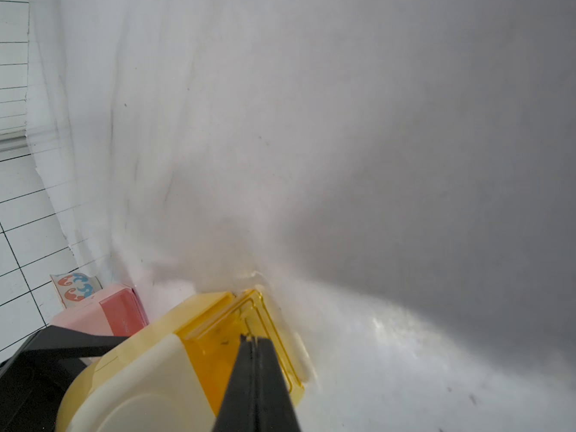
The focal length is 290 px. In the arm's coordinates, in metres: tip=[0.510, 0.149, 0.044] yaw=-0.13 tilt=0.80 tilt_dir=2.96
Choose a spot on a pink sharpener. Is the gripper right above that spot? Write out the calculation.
Pink sharpener: pixel (108, 313)
Spot straight below the gripper: (307, 312)
Gap right in the image ≈ -0.213 m
Gap up in the image ≈ -0.141 m
Image right, in the arm's axes = (cos(yaw), sin(yaw)) = (cos(-0.13), sin(-0.13)) = (0.992, -0.130)
Image up, in the arm's axes = (-sin(yaw), cos(yaw)) = (0.130, 0.992)
Move = gap right · image right + gap up · image up = -0.213 · (0.992, -0.130) + (-0.141) · (0.130, 0.992) = (-0.230, -0.112) m
New position = tip + move = (0.510, 0.149) + (-0.230, -0.112) = (0.280, 0.037) m
Distance to move = √((-0.230)² + (-0.112)²) = 0.256 m
Lined up (within 0.02 m)? 0.256 ≥ 0.02, so no
